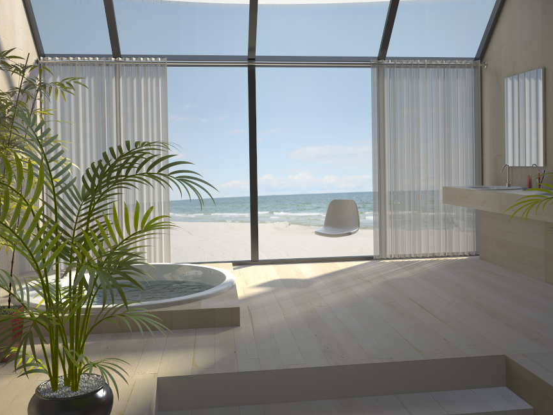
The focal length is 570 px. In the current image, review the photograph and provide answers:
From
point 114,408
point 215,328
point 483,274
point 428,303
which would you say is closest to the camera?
point 114,408

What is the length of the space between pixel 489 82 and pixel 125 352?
4548 mm

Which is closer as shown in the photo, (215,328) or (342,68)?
(215,328)

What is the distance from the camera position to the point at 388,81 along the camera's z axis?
5.81 m

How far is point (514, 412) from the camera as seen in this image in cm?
282

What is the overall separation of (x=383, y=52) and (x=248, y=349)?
3.74 metres

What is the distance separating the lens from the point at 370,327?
12.0ft

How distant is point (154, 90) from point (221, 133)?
10.4m

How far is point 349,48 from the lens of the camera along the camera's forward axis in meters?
15.8

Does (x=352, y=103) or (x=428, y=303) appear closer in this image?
(x=428, y=303)

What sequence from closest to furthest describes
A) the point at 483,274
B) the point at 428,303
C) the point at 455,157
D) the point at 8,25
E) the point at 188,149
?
the point at 428,303 < the point at 8,25 < the point at 483,274 < the point at 455,157 < the point at 188,149

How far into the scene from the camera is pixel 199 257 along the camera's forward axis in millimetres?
16093

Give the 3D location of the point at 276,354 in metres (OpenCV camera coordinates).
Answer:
(0.00, 0.81, 3.19)

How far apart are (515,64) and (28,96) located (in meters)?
4.33

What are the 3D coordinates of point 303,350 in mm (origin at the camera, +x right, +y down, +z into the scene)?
(152, 798, 3242)

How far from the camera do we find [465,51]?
15324 millimetres

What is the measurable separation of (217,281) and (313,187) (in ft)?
37.9

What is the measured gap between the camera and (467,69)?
234 inches

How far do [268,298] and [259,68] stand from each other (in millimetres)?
12360

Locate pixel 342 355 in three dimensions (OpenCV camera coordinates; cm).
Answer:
(36, 80, 314)

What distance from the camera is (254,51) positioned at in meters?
5.68

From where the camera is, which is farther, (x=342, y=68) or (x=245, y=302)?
(x=342, y=68)

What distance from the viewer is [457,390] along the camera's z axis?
10.1 feet
